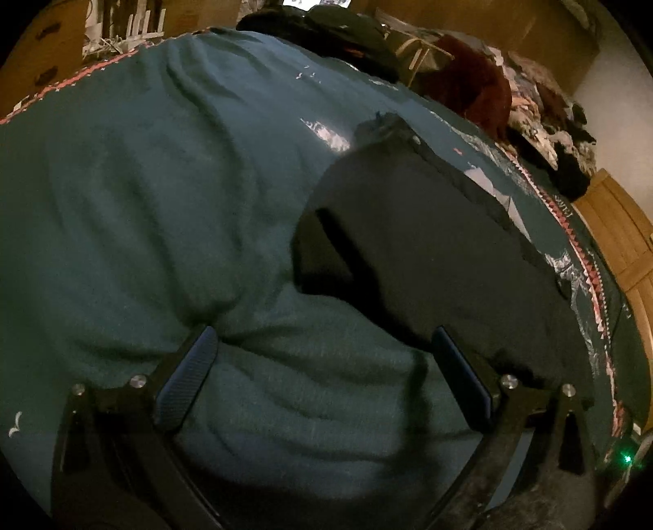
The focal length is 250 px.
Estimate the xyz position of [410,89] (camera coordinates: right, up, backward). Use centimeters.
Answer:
(33.0, 64.8, -74.5)

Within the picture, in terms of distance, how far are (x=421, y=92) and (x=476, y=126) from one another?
470 mm

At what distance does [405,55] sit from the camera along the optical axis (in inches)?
25.92

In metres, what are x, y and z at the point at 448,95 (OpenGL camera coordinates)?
(0.666, 0.884, -0.995)

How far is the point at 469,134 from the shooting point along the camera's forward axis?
757 millimetres

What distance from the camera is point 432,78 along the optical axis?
73.0 centimetres

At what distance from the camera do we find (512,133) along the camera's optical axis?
1.030 m

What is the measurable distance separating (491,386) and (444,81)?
145.0 cm

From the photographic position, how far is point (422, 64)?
0.665 metres

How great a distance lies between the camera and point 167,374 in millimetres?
68

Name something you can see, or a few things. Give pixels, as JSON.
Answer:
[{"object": "teal blanket", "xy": [142, 205]}]

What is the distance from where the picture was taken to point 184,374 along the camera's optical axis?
0.074 metres

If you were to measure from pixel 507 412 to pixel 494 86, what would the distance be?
1527 mm

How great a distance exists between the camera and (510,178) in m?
0.595
